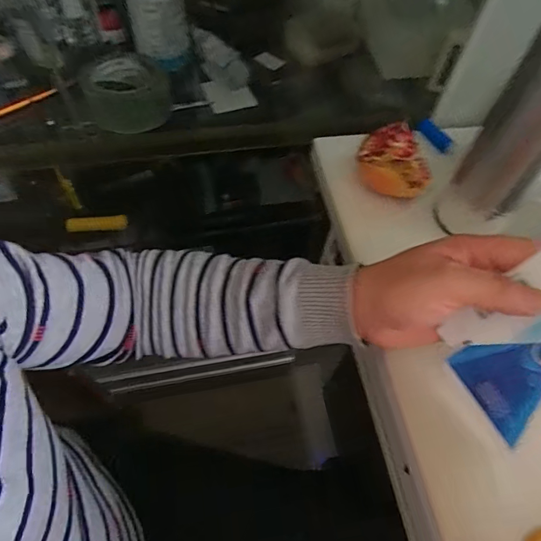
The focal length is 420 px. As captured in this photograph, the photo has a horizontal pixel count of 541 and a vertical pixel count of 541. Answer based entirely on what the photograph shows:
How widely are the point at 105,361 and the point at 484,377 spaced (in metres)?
0.296

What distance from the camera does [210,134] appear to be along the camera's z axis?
516mm

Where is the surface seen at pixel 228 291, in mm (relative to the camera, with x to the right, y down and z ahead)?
(-33, 17, 327)

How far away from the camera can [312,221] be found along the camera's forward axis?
2.367ft

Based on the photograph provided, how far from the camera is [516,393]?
0.887ft

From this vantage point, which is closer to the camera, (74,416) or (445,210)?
(445,210)

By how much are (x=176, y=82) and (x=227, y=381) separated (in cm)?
69.9

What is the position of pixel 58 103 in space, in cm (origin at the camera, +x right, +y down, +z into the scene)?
(-26.3, -20.7, 51.5)

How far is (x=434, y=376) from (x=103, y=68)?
0.516 m

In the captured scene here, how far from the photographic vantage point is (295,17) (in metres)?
0.657

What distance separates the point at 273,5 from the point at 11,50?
391 mm

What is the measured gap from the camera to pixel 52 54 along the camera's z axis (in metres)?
0.546

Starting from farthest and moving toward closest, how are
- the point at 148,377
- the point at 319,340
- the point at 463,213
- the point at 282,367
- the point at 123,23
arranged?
the point at 282,367 → the point at 148,377 → the point at 123,23 → the point at 463,213 → the point at 319,340

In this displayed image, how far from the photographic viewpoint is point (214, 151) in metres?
0.542

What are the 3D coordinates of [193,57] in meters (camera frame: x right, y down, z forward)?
(-0.107, -0.296, 0.578)

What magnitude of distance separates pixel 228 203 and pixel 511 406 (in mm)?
510

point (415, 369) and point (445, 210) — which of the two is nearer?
point (415, 369)

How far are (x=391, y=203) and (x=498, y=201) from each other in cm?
9.2

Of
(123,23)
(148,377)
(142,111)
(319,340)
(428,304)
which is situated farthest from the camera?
(148,377)

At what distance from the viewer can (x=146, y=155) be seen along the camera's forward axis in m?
0.522

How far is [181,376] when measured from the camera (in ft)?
3.271

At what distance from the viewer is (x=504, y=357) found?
0.274 meters

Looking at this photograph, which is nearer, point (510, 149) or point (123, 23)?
point (510, 149)
